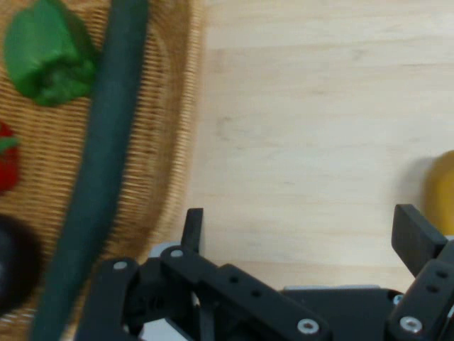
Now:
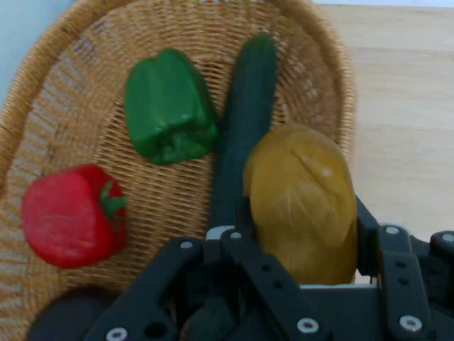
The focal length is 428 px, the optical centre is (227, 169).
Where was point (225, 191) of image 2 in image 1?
[99, 116]
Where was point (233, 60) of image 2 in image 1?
[110, 5]
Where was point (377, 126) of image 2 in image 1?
[241, 51]
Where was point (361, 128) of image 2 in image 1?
[228, 54]
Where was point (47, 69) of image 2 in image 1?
out of view
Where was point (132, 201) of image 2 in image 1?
[27, 143]
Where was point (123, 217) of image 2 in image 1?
[17, 157]
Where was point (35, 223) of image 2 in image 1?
out of view
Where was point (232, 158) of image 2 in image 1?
[104, 86]
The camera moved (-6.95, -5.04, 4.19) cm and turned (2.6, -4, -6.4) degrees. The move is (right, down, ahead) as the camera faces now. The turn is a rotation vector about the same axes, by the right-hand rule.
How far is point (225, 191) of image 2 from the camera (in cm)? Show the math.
Same point in image 1: (99, 116)
Lens distortion: small
Without the rotation = (99, 116) rotated by (-2.6, 4, 6.4) degrees = (137, 124)
Parallax in x = 137 - 225 = -88 px
Pixels from centre = 137 - 227 = -90 px
Depth = (focal length * move right - pixels from centre * move ahead) / parallax = (428 * (-6.95) - (-90) * 4.19) / (-88) = (-2974.6 - (-377.1)) / (-88) = -2597.5 / (-88) = 29.5 cm
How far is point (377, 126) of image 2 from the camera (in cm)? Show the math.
Same point in image 1: (241, 51)
Lens distortion: small
Without the rotation = (241, 51) rotated by (-2.6, 4, 6.4) degrees = (283, 75)
Parallax in x = 283 - 377 = -94 px
Pixels from centre = 283 - 227 = 56 px
Depth = (focal length * move right - pixels from centre * move ahead) / parallax = (428 * (-6.95) - 56 * 4.19) / (-94) = (-2974.6 - 234.64) / (-94) = -3209.24 / (-94) = 34.1 cm
